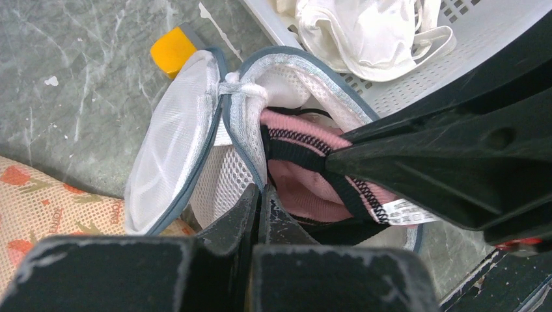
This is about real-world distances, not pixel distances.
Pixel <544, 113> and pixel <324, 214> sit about twelve centimetres from each other.
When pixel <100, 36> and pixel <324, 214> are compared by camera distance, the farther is pixel <100, 36>.
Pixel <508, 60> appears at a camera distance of ten centimetres.
